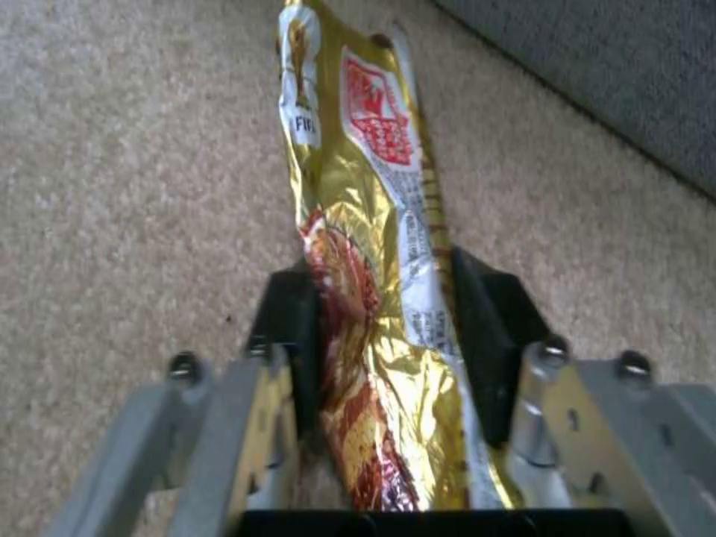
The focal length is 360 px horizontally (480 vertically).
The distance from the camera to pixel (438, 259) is thirteen centimetres.
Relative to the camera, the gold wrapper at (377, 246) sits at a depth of thirteen centimetres.
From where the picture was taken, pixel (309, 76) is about fourteen centimetres away.
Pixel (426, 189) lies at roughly fourteen centimetres from the camera.
